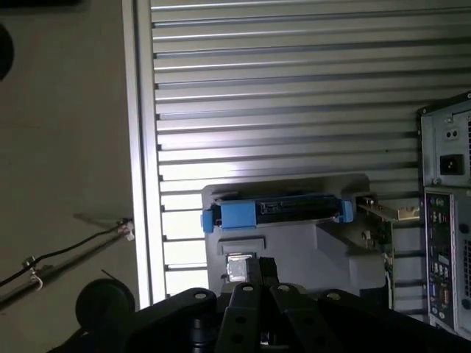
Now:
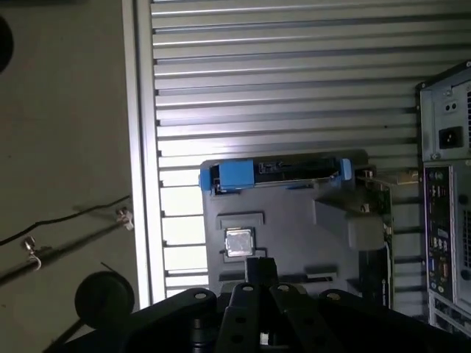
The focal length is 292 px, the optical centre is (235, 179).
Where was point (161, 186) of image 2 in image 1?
[163, 210]
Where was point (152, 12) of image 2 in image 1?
[153, 37]
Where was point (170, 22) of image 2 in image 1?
[171, 46]
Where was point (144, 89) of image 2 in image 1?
[145, 113]
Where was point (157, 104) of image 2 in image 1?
[159, 128]
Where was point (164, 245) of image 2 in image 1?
[166, 269]
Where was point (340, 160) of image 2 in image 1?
[341, 201]
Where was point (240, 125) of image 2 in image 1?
[241, 150]
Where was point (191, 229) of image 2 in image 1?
[193, 252]
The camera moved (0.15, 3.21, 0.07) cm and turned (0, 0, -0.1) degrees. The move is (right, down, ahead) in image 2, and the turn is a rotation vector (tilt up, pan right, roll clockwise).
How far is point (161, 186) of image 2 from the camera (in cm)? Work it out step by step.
Match in image 1: (163, 210)
Lens distortion: small
Corrected for the turn = (163, 210) rotated by (0, 0, 0.1) degrees = (163, 210)
Disparity in y = 210 - 186 = 24 px
Pixels from centre = 210 - 179 = 31 px
Depth = (focal length * move down - pixels from centre * move ahead) / disparity = (292 * 3.21 - 31 * 0.07) / 24 = (937.32 - 2.17) / 24 = 935.15 / 24 = 39.0 cm
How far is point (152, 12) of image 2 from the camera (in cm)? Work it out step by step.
Match in image 1: (153, 37)
Lens distortion: small
Corrected for the turn = (153, 37) rotated by (0, 0, 0.1) degrees = (153, 37)
Disparity in y = 37 - 12 = 25 px
Pixels from centre = 37 - 179 = -142 px
Depth = (focal length * move down - pixels from centre * move ahead) / disparity = (292 * 3.21 - (-142) * 0.07) / 25 = (937.32 - (-9.94)) / 25 = 947.26 / 25 = 37.9 cm
